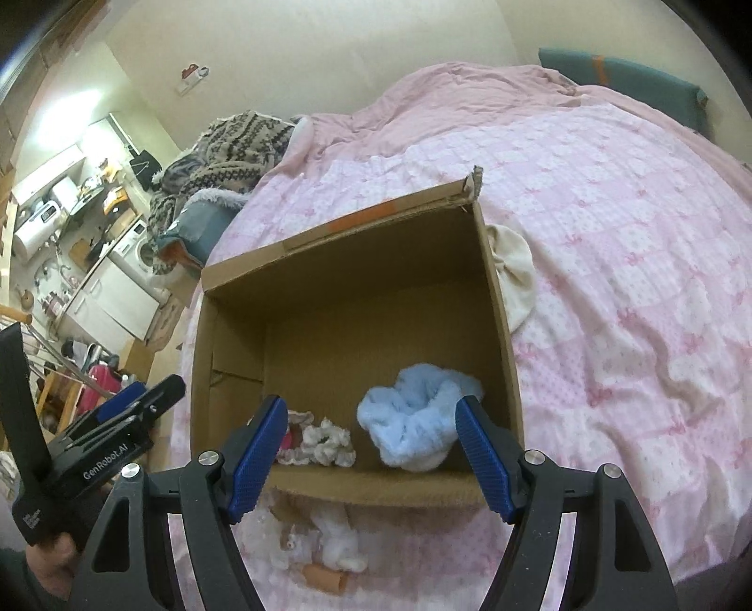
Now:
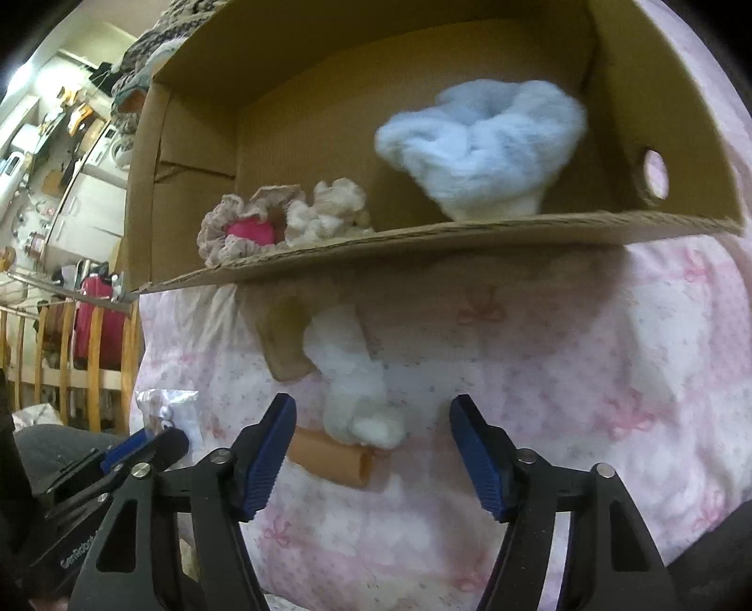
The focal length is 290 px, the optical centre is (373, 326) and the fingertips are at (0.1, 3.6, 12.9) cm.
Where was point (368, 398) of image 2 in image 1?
[348, 548]
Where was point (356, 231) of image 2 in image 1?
[344, 454]
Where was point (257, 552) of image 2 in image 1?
out of view
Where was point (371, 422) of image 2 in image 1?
[349, 560]
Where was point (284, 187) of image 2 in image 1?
[301, 414]
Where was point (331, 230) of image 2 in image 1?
[329, 455]
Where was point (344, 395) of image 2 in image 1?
[335, 546]
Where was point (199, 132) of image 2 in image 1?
[238, 345]
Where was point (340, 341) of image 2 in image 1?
[334, 517]
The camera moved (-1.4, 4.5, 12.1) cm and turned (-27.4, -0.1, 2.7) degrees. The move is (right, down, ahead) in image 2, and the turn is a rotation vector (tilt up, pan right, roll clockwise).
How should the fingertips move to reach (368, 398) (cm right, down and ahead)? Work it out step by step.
Same point in image 1: (348, 548)
Lens distortion: too large to triangulate
Depth ≈ 12.6 cm
Right of the camera = (x - centre x) · depth / focal length = (368 - 373) · 12.6 / 290 = -0.2 cm
Down from the camera = (y - centre y) · depth / focal length = (398 - 326) · 12.6 / 290 = 3.1 cm
Offset = (right, down, depth) - fingertips = (-0.2, 3.1, 12.6) - (0.1, 3.6, 12.9) = (-0.3, -0.5, -0.3) cm
If I closed now, would that point be between the fingertips? yes
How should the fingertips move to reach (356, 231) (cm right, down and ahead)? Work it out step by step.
Same point in image 1: (344, 454)
Lens distortion: too large to triangulate
Depth ≈ 15.3 cm
Right of the camera ≈ -1.0 cm
Down from the camera ≈ -5.2 cm
Offset = (right, down, depth) - fingertips = (-1.0, -5.2, 15.3) - (0.1, 3.6, 12.9) = (-1.1, -8.8, 2.4) cm
If I closed now, would that point be between the fingertips? no
